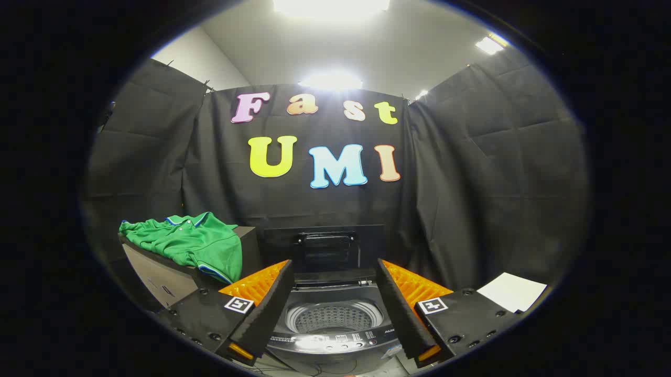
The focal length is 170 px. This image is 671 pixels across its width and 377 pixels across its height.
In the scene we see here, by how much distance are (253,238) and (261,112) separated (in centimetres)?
109.3

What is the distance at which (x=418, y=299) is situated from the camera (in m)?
0.076

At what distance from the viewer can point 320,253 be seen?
18.43 inches

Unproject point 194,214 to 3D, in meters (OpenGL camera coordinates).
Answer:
(-0.935, -0.138, -0.797)

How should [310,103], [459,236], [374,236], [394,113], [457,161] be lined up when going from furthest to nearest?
[394,113]
[310,103]
[457,161]
[459,236]
[374,236]

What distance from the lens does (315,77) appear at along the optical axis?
2.121 metres

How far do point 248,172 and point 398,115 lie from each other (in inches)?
48.91

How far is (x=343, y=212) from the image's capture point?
3.420ft

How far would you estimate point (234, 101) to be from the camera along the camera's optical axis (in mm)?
952

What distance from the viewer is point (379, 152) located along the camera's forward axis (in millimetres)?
1126

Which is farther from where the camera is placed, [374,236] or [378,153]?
[378,153]

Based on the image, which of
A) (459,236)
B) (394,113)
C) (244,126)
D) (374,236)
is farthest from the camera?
(394,113)

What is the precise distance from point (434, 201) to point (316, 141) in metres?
0.870

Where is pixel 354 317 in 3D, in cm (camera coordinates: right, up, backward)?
(4.7, -46.7, -43.7)

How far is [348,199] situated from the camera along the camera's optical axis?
105.5 cm

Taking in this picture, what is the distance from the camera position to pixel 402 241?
1.137 metres

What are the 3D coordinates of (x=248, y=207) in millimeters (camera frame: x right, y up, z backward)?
(-568, -81, -954)

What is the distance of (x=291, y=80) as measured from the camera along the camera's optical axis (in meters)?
2.192

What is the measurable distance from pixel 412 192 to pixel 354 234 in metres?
0.798

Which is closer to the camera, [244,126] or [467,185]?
[467,185]

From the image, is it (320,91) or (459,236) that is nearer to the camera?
(459,236)

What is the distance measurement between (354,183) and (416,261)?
2.517 ft

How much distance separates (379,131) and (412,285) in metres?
1.248
